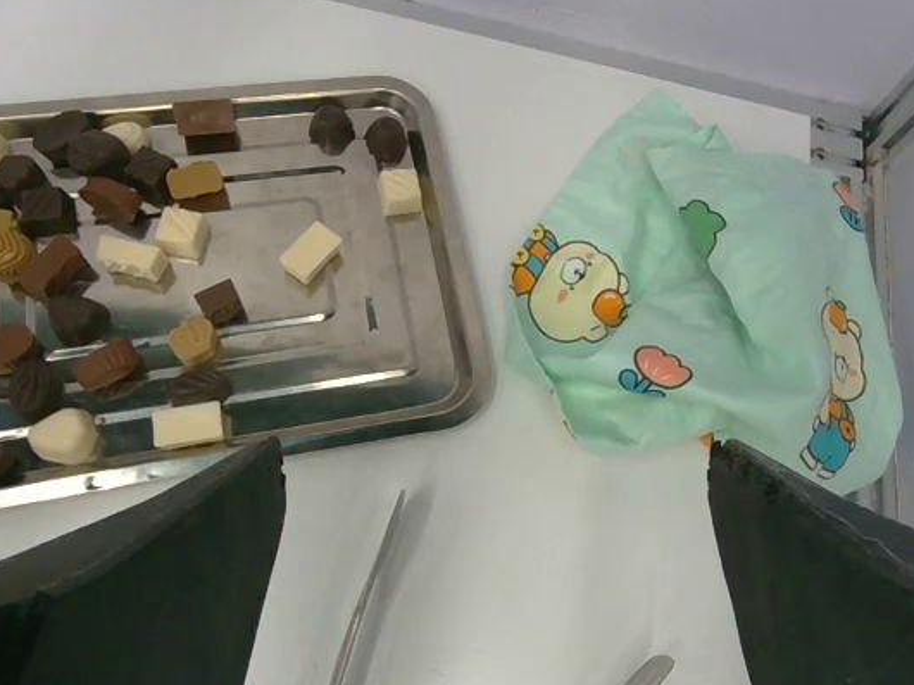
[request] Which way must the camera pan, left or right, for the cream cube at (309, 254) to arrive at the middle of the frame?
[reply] left
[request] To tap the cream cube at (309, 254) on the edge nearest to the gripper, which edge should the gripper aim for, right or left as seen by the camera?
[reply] right
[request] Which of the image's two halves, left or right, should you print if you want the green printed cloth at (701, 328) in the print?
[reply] right
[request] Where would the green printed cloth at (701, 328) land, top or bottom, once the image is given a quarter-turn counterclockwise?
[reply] top
